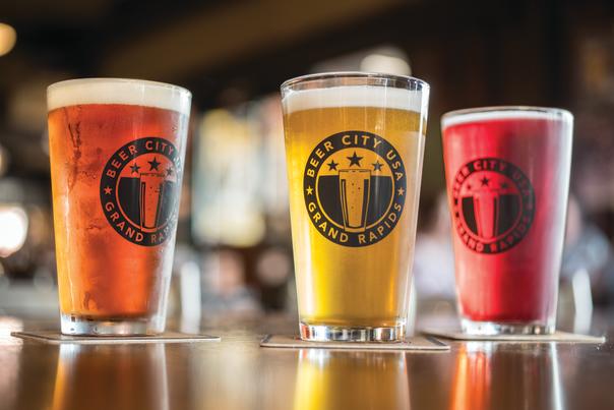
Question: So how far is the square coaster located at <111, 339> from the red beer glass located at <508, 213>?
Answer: 26.9 cm

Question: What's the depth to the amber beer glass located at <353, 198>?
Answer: 65.9 cm

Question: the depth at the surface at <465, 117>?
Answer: 77.8 cm

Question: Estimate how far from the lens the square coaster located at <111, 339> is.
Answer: 65.1 cm

